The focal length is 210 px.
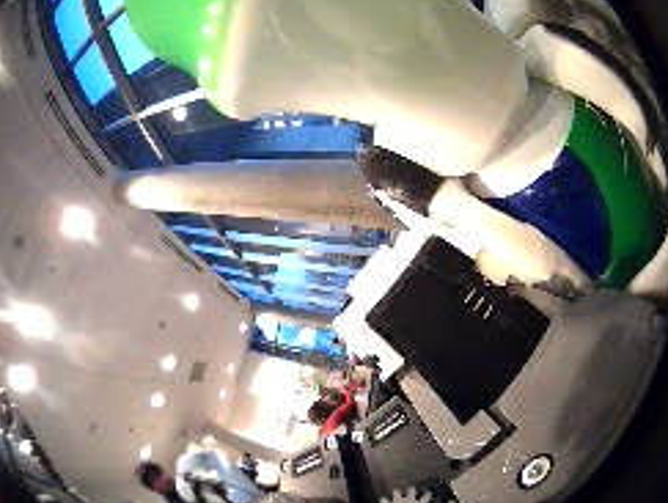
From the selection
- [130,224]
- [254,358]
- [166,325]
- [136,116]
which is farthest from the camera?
[254,358]

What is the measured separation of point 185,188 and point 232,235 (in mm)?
1916

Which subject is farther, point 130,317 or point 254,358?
point 254,358

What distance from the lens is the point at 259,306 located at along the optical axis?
20.712 feet

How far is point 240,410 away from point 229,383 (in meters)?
0.919

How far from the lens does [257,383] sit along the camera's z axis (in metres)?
5.505

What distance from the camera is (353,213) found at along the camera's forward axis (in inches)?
64.60

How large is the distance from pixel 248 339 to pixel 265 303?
150.6 cm

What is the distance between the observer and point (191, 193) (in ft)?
5.691

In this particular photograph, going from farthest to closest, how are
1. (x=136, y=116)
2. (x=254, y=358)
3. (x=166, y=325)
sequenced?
(x=254, y=358) > (x=166, y=325) > (x=136, y=116)

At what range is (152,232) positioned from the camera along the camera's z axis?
2895mm

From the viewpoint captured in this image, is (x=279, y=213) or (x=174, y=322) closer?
(x=279, y=213)

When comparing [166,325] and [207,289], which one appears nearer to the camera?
[166,325]

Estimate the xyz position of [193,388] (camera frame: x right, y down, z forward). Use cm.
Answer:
(-318.5, 345.0, 385.1)

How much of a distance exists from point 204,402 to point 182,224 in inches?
182.61

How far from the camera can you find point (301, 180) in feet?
5.210

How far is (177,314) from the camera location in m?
3.555

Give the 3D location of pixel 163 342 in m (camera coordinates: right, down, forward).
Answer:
(-3.244, 1.919, 3.147)

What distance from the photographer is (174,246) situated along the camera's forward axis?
3.488 metres

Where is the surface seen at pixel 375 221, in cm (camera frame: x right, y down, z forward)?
(33.6, -23.8, 167.9)

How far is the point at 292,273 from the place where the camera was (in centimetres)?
489.6

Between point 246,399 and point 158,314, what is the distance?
390.6 centimetres

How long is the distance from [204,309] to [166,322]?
3.999 feet
